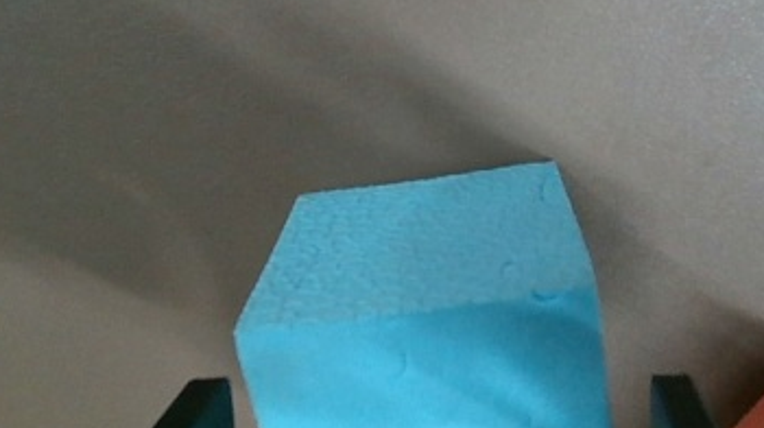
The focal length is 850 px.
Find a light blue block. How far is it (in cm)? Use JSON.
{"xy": [418, 328], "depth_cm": 13.4}
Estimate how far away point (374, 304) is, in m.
0.136
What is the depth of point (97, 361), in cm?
19.8
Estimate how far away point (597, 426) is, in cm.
13.9
